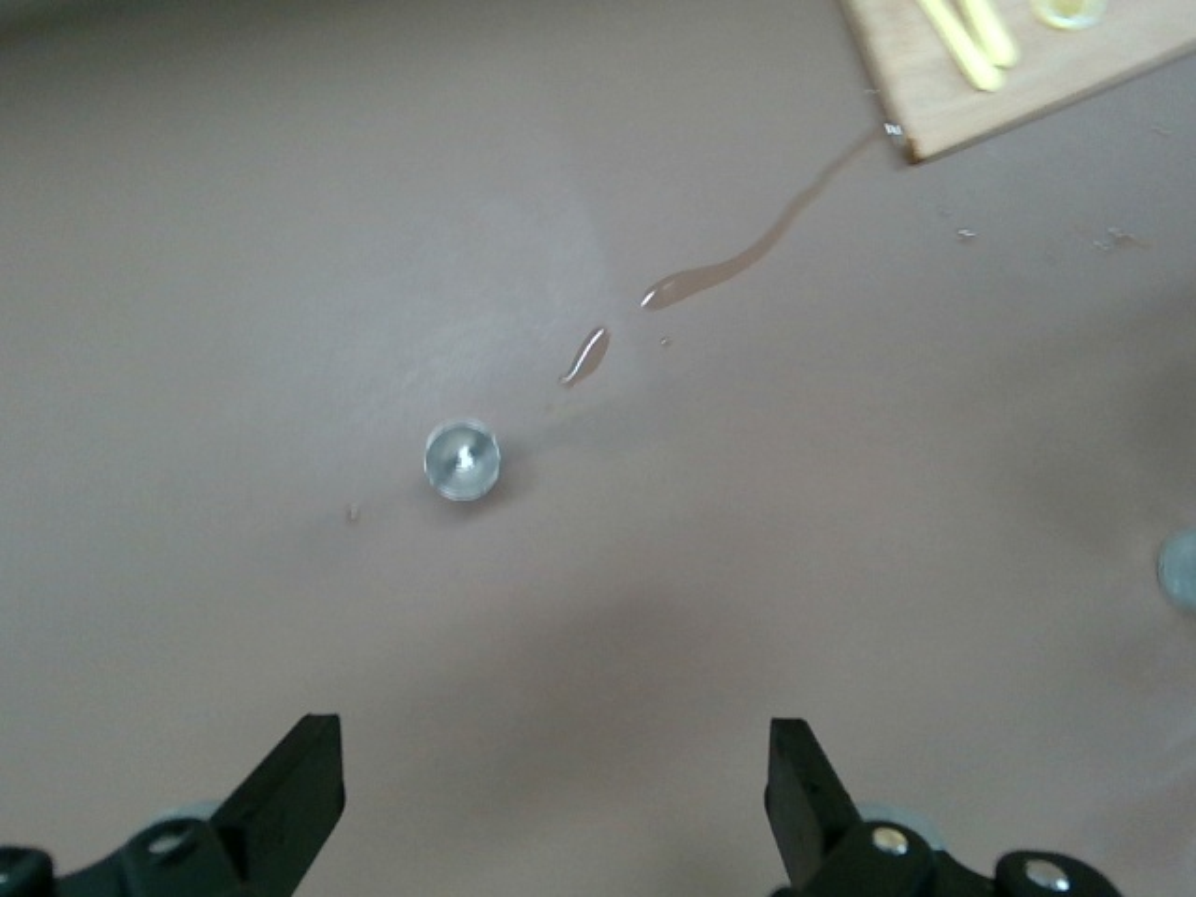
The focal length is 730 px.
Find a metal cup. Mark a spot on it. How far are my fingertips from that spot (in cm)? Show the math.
Where the fingertips would meet: at (558, 730), depth ≈ 16.4 cm
Metal cup: at (471, 458), depth ≈ 51.2 cm
Forward = object depth − fingertip depth = 51.2 − 16.4 = 34.8 cm
Right of the fingertips ≈ -8.3 cm
Down from the fingertips ≈ -6.1 cm
Total distance = √(forward² + right² + down²) = √(34.8² + (-8.3)² + (-6.1)²) = 36.3 cm
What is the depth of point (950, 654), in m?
0.64
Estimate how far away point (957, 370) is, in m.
0.64
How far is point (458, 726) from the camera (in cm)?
57.8
